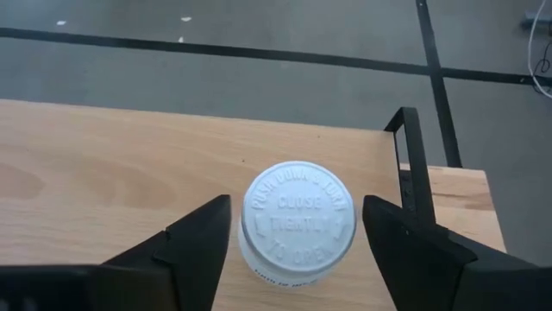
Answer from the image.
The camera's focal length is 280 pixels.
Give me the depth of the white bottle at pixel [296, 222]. Roughly 10.2 cm
